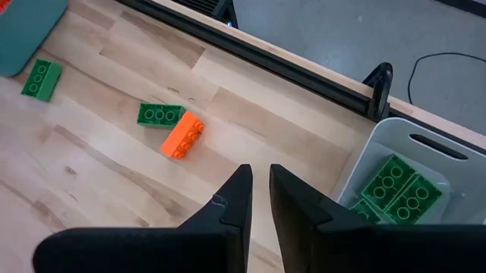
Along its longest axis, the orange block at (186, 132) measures 2.5 inches.
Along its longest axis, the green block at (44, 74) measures 2.5 inches.
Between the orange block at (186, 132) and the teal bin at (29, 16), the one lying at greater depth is the teal bin.
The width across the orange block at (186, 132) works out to 1.3 inches.
